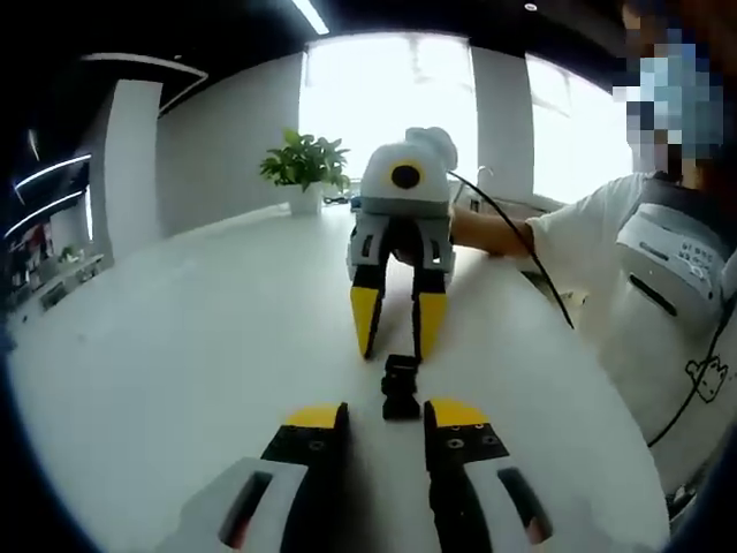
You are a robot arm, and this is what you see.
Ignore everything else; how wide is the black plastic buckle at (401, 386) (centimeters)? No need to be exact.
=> 2 centimeters
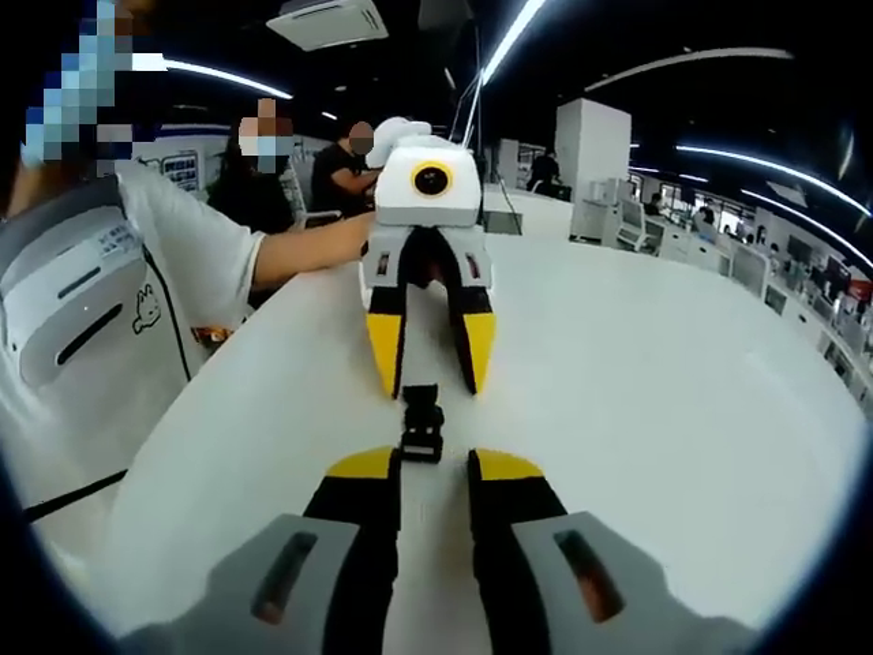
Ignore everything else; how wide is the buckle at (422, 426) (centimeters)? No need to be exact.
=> 2 centimeters
